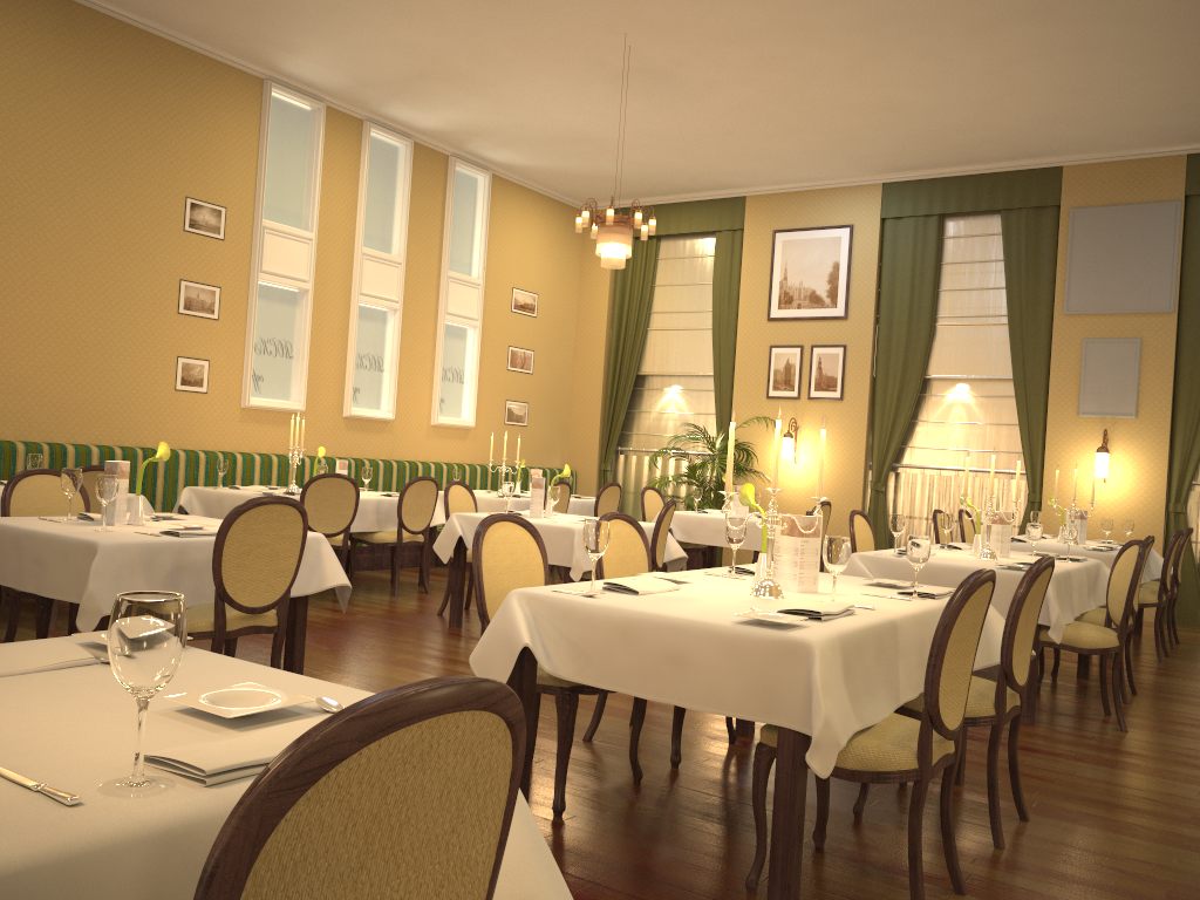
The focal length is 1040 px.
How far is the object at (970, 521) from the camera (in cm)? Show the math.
Opposite edges: (967, 499), (971, 553)
True size ≈ 32.6 cm
Size in the image = √((971 - 967)² + (553 - 499)²) = 54 px
Distance from the camera = focal length × true size / size in the image = 1040 × 32.6 / 54 = 627.9 cm
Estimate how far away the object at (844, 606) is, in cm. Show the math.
Opposite edges: (821, 606), (874, 608)
True size ≈ 17.6 cm
Size in the image = √((874 - 821)² + (608 - 606)²) = 53 px
Distance from the camera = focal length × true size / size in the image = 1040 × 17.6 / 53 = 345.4 cm
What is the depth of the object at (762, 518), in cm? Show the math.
Opposite edges: (746, 482), (760, 581)
True size ≈ 36.0 cm
Size in the image = √((760 - 746)² + (581 - 482)²) = 100 px
Distance from the camera = focal length × true size / size in the image = 1040 × 36.0 / 100 = 374.4 cm
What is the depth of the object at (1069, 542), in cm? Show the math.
Opposite edges: (1073, 518), (1065, 560)
True size ≈ 25.6 cm
Size in the image = √((1073 - 1065)² + (560 - 518)²) = 43 px
Distance from the camera = focal length × true size / size in the image = 1040 × 25.6 / 43 = 619.2 cm
